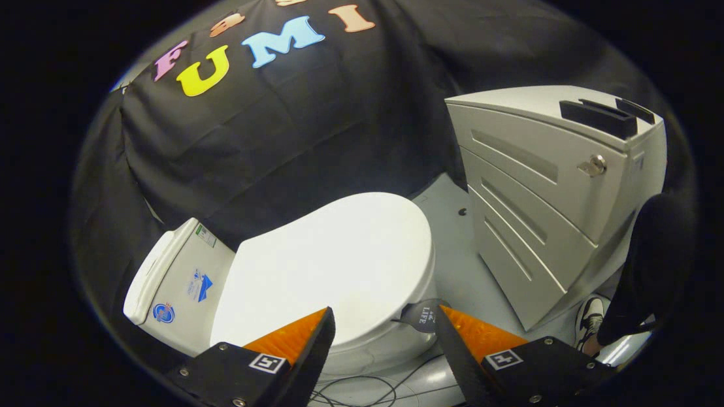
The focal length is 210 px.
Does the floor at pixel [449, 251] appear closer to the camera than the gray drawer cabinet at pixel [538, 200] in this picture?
no
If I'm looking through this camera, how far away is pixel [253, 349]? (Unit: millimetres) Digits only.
77
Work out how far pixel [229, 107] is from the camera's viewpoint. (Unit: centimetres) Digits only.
75.9
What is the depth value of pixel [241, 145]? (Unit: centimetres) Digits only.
85.0
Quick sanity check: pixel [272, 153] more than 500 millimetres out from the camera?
yes
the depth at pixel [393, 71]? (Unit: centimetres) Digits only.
86.8
